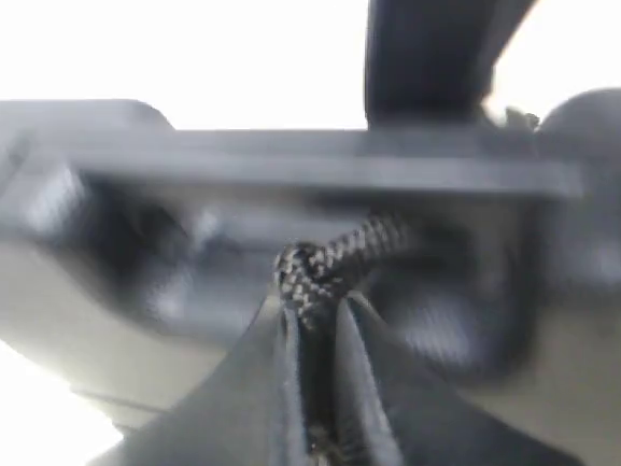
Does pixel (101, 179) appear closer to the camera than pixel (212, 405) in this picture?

no

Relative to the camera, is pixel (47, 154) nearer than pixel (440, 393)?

no

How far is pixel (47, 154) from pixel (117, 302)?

0.040 meters

